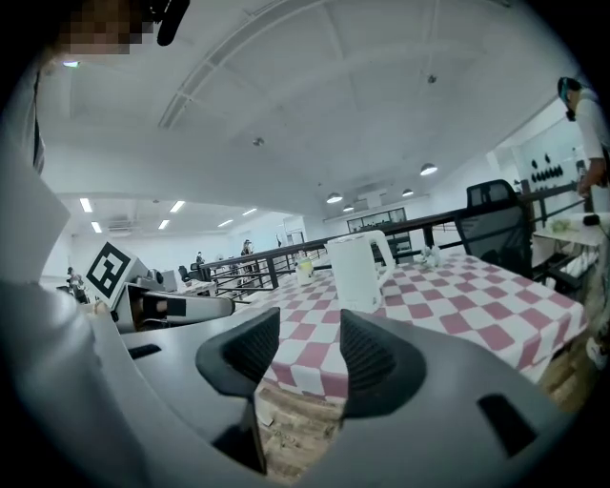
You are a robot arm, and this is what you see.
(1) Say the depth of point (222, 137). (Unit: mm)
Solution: about 2398mm
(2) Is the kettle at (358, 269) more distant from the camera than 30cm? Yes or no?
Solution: yes
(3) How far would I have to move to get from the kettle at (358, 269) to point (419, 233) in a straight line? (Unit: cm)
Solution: about 833.5cm
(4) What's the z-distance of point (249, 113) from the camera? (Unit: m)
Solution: about 2.055m
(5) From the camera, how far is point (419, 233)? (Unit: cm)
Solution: about 640.1cm
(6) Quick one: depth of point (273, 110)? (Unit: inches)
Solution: about 83.5in
